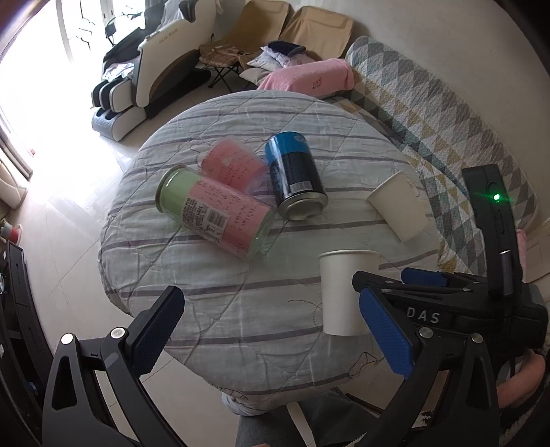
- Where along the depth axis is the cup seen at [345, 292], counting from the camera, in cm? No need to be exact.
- About 19 centimetres
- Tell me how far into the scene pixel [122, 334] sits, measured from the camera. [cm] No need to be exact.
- About 6 centimetres
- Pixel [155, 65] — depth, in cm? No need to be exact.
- About 102 centimetres
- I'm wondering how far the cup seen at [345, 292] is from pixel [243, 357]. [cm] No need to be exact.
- About 13 centimetres
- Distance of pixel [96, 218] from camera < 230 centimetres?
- Yep
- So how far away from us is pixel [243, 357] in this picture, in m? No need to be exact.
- About 0.20 metres
